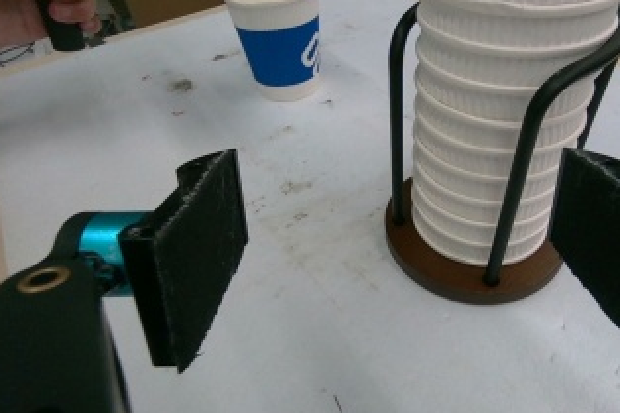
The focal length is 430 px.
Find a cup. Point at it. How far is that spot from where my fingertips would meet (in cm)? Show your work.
Where the fingertips would meet: at (398, 222), depth ~ 11.2 cm
Cup: at (282, 77), depth ~ 37.2 cm
Forward = object depth - fingertip depth = 37.2 - 11.2 = 26.0 cm
Right of the fingertips ~ -8.0 cm
Down from the fingertips ~ -11.1 cm
Total distance = sqrt(forward**2 + right**2 + down**2) = sqrt(26.0**2 + (-8.0)**2 + (-11.1)**2) = 29.4 cm
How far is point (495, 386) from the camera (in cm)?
19.3
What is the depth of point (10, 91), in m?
0.442
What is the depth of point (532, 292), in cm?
22.3
